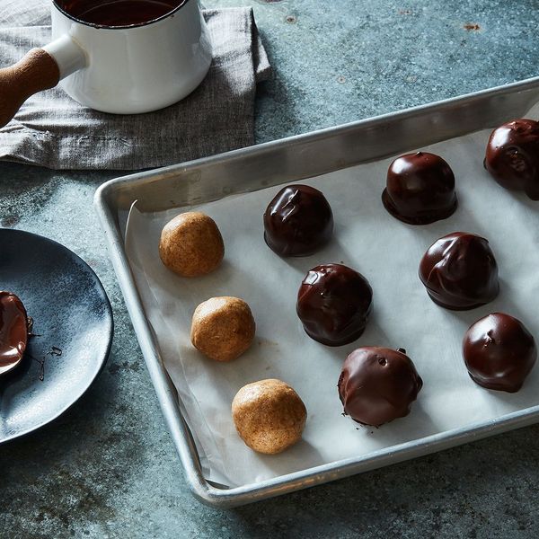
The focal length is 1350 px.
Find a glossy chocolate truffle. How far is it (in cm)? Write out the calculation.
Location: (378, 384)
Edges: (342, 402), (414, 367)
Size in pixels = √((414 - 342)² + (402 - 367)²) = 80 px
Physical size ≈ 5.0 cm
Depth = focal length × physical size / size in pixels = 1350 × 5.0 / 80 = 84.4 cm
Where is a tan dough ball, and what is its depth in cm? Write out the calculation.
Location: (269, 416)
Edges: (242, 388), (296, 442)
Size in pixels = √((296 - 242)² + (442 - 388)²) = 76 px
Physical size ≈ 4.7 cm
Depth = focal length × physical size / size in pixels = 1350 × 4.7 / 76 = 83.5 cm
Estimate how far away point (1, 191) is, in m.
1.018
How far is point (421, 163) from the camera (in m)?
0.958
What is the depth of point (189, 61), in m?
1.036
